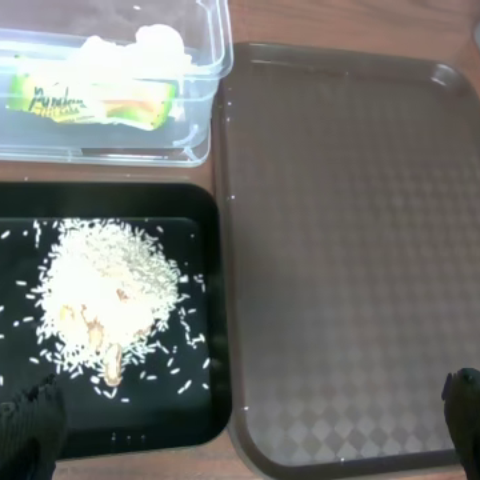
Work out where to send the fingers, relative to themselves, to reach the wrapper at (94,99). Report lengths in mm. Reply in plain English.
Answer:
Along the gripper's own axes, the wrapper at (94,99) is offset from the fingertips by 117 mm to the left, 26 mm up and 259 mm forward.
